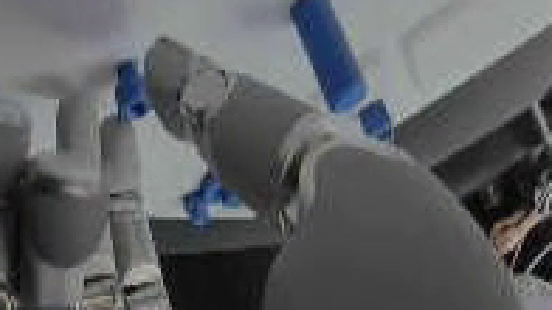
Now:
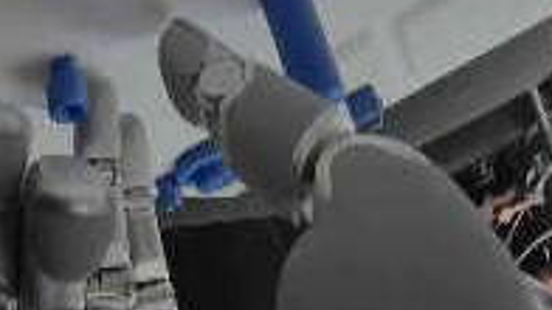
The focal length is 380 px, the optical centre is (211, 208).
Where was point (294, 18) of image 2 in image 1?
[321, 35]
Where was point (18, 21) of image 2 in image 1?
[92, 26]
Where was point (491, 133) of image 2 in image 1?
[498, 154]
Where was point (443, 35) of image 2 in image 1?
[446, 50]
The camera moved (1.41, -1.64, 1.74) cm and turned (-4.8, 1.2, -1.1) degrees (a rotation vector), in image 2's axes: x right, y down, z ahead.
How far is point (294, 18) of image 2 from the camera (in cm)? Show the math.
In image 1: (321, 35)
Lens distortion: too large to triangulate
Depth ≈ 10.8 cm
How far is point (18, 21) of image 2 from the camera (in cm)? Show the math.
In image 1: (92, 26)
Lens distortion: too large to triangulate
Depth ≈ 9.6 cm
